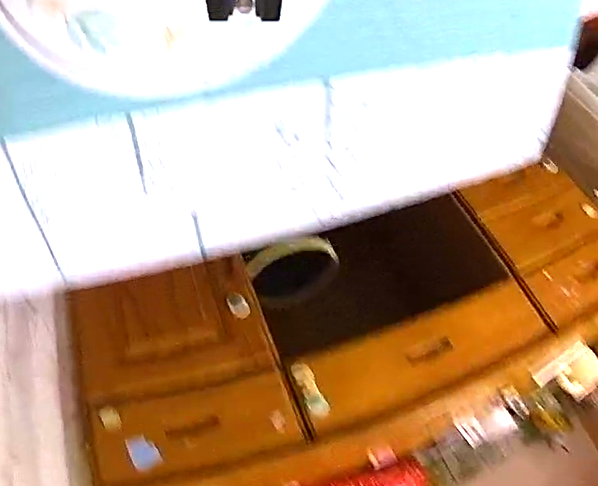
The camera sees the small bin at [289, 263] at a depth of 124.3 cm.
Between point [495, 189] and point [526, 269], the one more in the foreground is point [526, 269].
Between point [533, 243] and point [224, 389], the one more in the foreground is point [224, 389].
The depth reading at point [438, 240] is 117.7 cm.
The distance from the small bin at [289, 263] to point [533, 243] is 57.8 cm.
